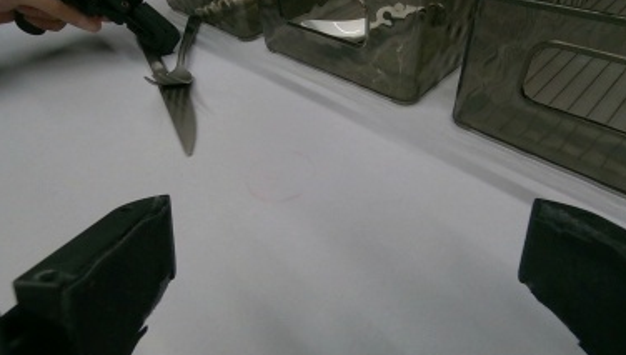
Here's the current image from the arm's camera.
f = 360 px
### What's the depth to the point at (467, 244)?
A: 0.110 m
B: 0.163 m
B

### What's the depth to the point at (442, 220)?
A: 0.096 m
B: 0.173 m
B

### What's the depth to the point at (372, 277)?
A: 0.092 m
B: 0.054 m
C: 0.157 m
C

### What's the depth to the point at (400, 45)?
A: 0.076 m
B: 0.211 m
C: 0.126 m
B

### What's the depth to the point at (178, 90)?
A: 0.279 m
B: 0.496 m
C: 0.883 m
A

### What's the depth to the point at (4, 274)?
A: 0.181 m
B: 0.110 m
A

